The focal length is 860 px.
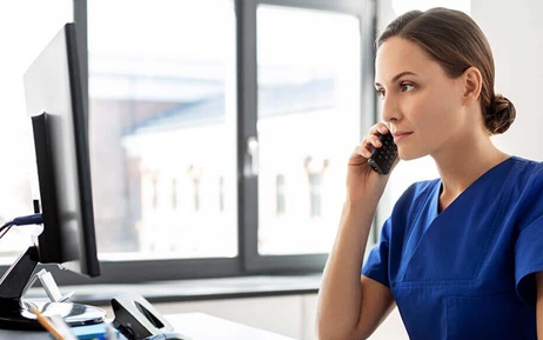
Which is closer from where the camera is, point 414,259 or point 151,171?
point 414,259

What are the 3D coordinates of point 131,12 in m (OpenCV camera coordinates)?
(-0.50, -0.57, 3.17)

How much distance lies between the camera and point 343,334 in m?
1.69

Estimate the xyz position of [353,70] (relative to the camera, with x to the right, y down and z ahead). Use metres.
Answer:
(0.34, -0.41, 3.57)

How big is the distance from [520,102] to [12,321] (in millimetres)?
2573

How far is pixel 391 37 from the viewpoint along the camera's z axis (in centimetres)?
158

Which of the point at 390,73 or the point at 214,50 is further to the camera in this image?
the point at 214,50

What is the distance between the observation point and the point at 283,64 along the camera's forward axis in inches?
135

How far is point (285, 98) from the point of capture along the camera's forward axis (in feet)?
11.2

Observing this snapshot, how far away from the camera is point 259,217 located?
3.35m

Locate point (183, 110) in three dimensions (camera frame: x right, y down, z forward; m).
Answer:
(-0.32, -0.22, 3.25)

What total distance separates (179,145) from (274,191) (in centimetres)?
43

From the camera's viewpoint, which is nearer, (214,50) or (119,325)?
(119,325)

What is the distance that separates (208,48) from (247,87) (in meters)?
0.21

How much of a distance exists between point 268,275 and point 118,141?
0.78 metres

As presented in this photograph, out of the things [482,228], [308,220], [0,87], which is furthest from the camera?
[308,220]

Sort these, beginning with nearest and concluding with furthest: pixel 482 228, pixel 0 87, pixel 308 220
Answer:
1. pixel 482 228
2. pixel 0 87
3. pixel 308 220

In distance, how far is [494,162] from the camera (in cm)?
155

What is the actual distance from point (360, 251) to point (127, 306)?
1.53 ft

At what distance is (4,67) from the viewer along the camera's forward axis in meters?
2.94

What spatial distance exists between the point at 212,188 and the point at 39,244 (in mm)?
2092

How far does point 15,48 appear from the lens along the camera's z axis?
2.96m

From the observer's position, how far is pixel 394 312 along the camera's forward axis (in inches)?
127
